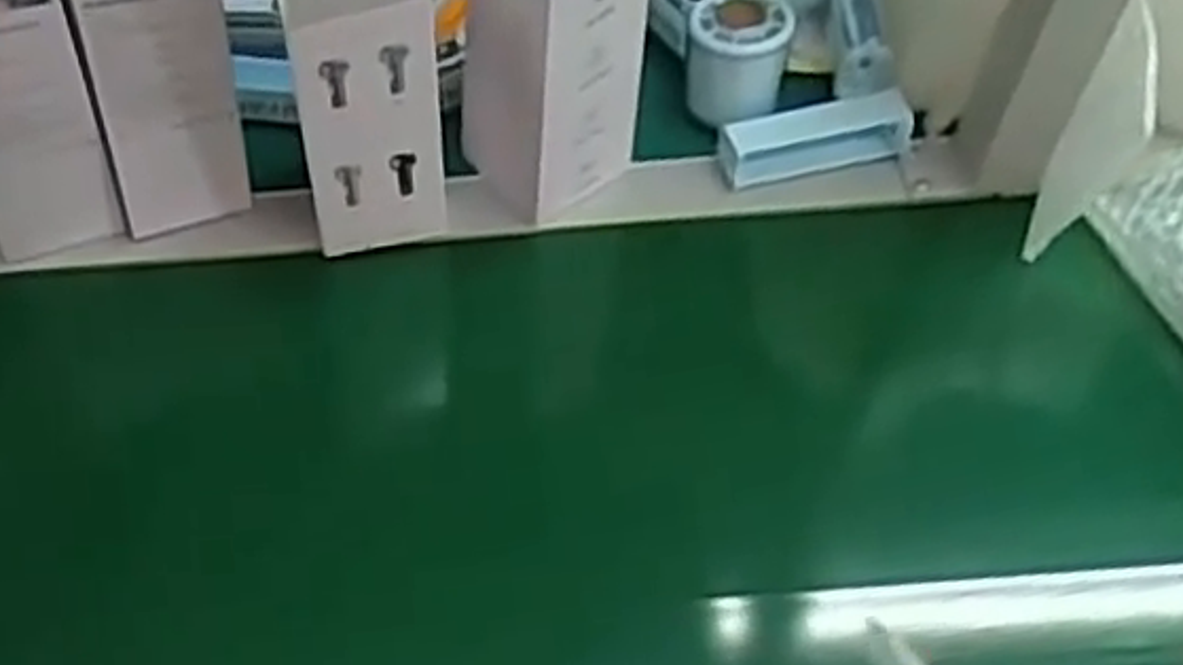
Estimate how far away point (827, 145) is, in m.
0.74
